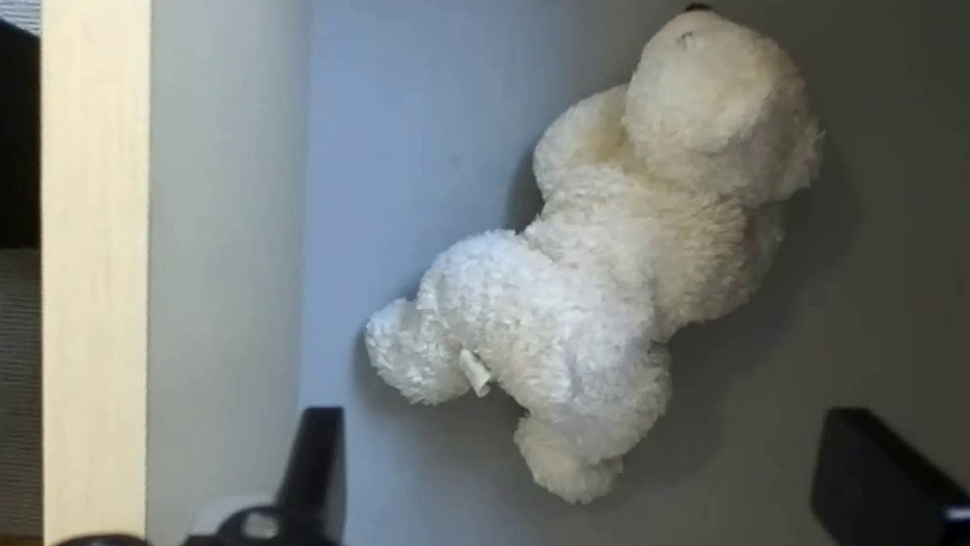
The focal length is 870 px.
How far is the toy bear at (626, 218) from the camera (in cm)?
29.5
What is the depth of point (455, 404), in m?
0.395
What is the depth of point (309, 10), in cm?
36.8
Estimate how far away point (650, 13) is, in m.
0.363
